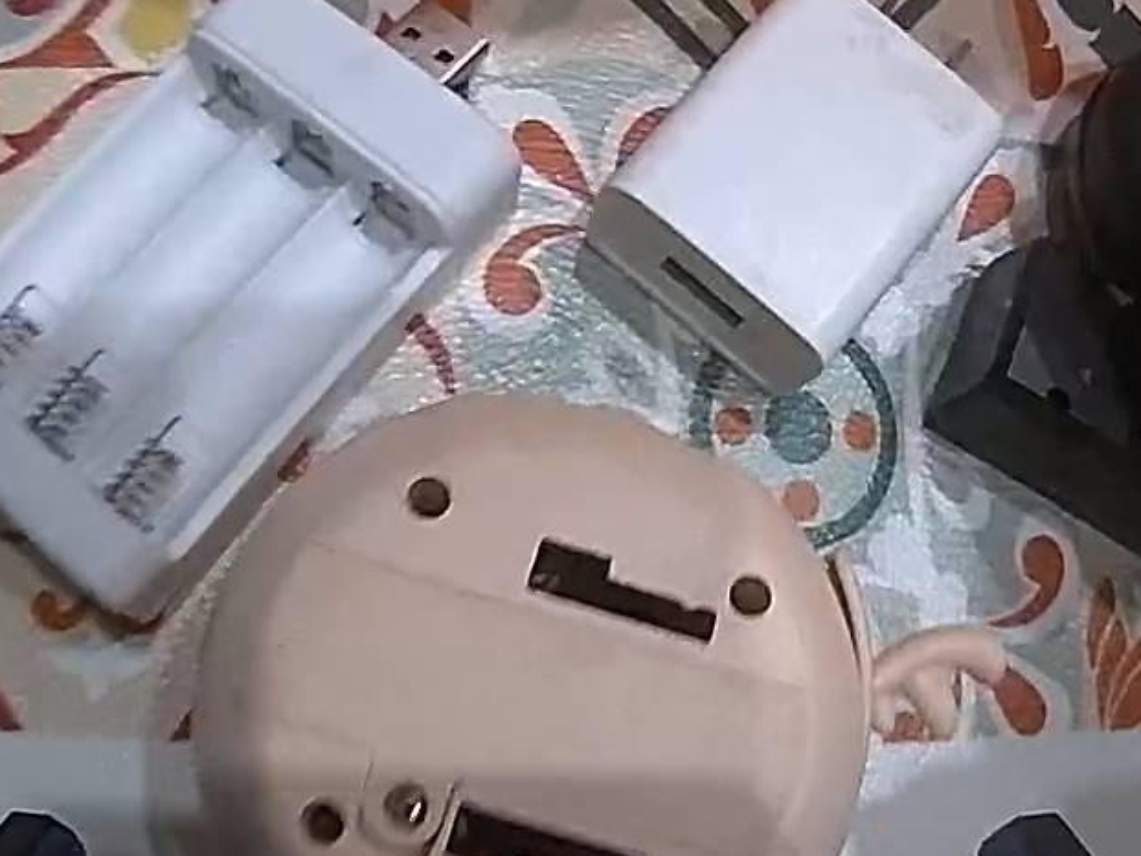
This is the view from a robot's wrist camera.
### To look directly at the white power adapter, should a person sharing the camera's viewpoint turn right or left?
Right

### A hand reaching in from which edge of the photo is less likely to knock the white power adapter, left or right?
Left

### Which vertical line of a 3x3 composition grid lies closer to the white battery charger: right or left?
Left

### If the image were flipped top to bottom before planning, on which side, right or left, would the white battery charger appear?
Left

